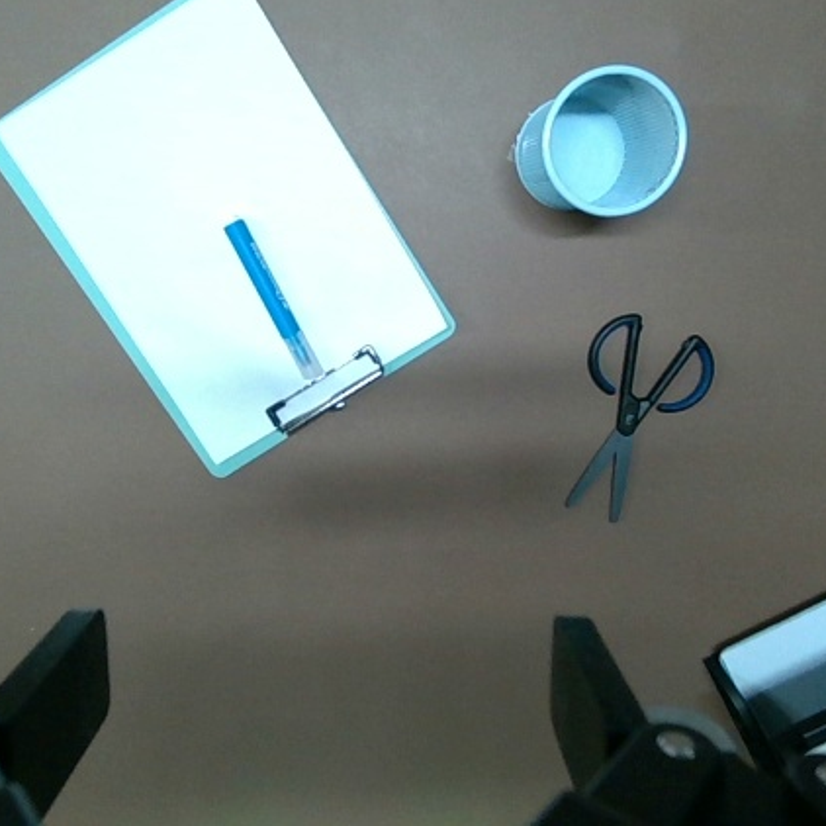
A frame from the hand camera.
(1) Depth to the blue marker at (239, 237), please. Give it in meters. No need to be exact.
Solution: 0.55 m.
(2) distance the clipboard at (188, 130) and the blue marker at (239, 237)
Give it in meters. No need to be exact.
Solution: 0.09 m.
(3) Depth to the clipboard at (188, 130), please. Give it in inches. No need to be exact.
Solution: 22 in.
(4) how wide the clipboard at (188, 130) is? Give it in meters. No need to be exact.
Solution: 0.22 m.
